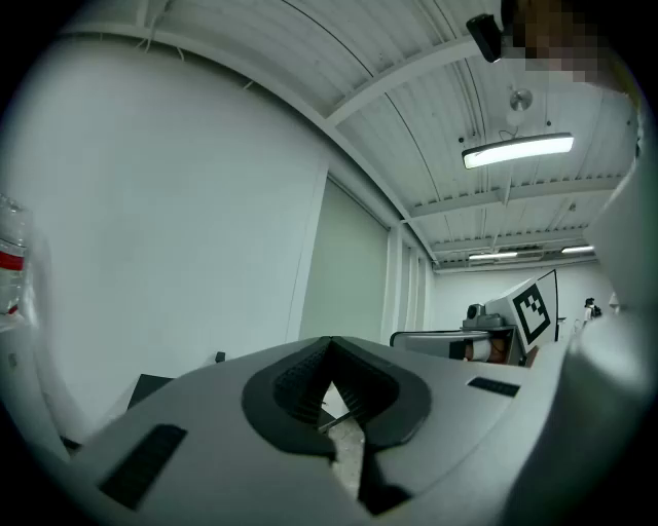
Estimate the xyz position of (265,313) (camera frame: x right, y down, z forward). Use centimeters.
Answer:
(-37.9, 30.6, 86.5)

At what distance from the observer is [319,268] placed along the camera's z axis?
4.683 ft

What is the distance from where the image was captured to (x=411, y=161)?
1.60 meters

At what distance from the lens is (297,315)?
101.6 cm

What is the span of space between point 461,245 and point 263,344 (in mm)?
4358

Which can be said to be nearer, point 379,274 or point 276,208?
point 276,208

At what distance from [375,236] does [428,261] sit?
2712mm

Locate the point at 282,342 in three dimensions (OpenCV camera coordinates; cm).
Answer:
(-30.2, 51.4, 91.2)

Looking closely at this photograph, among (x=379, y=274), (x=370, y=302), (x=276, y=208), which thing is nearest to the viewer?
(x=276, y=208)

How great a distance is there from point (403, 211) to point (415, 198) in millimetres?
321

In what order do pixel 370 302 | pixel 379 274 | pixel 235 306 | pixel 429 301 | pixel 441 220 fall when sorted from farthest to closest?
1. pixel 429 301
2. pixel 441 220
3. pixel 379 274
4. pixel 370 302
5. pixel 235 306

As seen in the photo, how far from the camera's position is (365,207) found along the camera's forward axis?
2.09 metres

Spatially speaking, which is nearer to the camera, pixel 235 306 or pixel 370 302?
pixel 235 306

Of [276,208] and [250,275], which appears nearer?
[250,275]

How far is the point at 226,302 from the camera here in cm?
72.1

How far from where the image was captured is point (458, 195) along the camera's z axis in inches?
74.09

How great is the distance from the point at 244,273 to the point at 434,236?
388.0 centimetres

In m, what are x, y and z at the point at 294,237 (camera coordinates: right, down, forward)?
(-0.241, -0.175, 1.058)

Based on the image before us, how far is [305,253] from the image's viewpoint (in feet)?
3.65

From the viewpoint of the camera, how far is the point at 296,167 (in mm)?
1118

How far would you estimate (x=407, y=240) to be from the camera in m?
2.94

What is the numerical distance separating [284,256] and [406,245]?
2.87 m

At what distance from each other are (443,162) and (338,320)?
2256 millimetres
